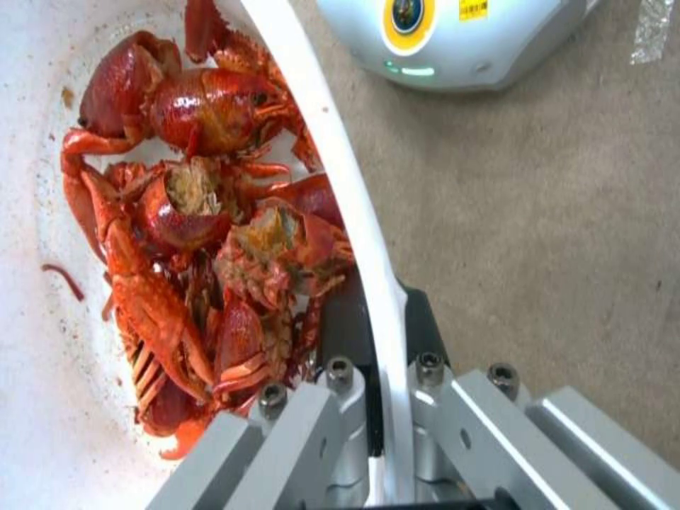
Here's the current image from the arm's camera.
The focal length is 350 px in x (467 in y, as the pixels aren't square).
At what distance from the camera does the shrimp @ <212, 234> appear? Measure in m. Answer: 0.138 m
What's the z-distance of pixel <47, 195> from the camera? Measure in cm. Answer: 17.1 cm
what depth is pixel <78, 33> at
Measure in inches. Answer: 6.1 in
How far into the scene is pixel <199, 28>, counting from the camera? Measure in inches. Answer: 5.4 in
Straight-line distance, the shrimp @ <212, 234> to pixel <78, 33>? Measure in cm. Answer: 9.9 cm
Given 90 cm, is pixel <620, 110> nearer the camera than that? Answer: yes
